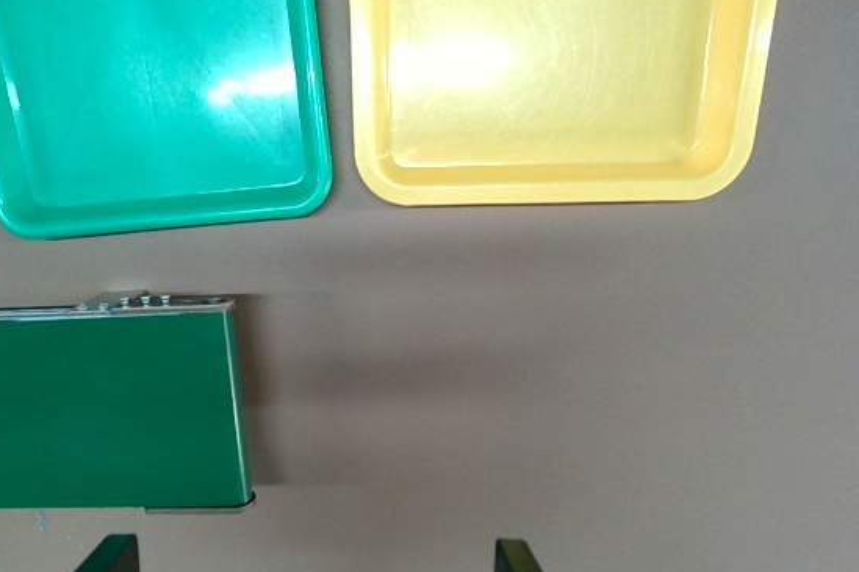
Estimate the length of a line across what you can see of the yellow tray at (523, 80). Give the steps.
Physical size ≈ 26.7 cm
Opposite edges: (354, 80), (762, 80)
Size in the image = 762 − 354 = 408 px
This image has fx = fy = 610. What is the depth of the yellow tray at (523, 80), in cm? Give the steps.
Distance = focal length × physical size / size in the image = 610 × 26.7 / 408 = 39.9 cm
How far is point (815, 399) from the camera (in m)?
0.474
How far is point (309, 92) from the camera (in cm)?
41.2
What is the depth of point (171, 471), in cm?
44.6
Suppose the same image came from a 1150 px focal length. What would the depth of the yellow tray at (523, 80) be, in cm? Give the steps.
Distance = focal length × physical size / size in the image = 1150 × 26.7 / 408 = 75.3 cm
